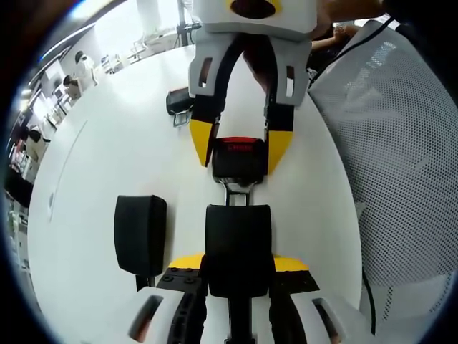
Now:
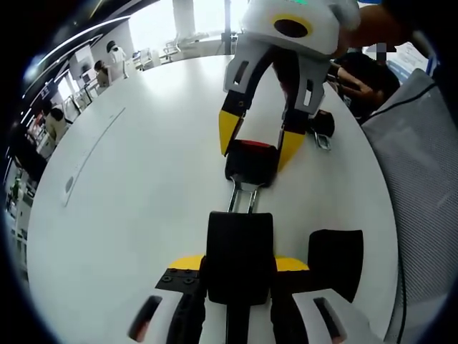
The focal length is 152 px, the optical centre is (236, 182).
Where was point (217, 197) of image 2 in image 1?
[144, 181]
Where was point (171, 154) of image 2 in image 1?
[119, 151]
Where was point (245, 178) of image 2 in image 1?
moved
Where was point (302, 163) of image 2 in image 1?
hidden
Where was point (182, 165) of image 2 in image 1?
[125, 159]
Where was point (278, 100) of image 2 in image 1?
hidden
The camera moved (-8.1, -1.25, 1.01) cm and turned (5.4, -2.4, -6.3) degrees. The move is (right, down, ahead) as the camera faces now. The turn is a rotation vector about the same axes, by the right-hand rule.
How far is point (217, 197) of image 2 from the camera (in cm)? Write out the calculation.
Same point in image 1: (144, 181)
Lens distortion: too large to triangulate
Estimated depth ≈ 14.7 cm
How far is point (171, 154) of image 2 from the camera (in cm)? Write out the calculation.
Same point in image 1: (119, 151)
Lens distortion: too large to triangulate
Estimated depth ≈ 17.7 cm
